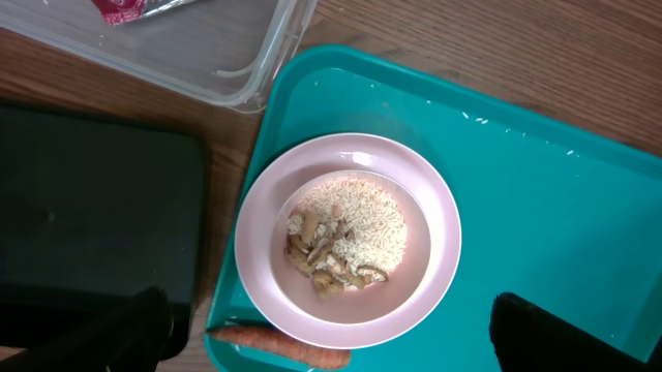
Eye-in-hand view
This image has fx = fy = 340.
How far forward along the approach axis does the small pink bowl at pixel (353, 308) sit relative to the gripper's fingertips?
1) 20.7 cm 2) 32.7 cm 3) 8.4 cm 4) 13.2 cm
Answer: 4
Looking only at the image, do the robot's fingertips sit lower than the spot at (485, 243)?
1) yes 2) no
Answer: 1
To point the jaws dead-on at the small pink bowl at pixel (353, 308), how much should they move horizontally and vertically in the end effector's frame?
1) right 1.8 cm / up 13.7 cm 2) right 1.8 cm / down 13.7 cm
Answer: 2
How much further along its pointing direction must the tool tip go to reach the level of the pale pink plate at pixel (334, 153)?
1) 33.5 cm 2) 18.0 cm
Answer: 2
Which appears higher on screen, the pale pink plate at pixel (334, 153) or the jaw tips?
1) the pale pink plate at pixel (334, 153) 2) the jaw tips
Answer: 1
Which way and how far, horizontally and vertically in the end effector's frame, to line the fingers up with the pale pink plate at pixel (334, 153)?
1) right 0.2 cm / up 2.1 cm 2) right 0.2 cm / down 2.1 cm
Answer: 2
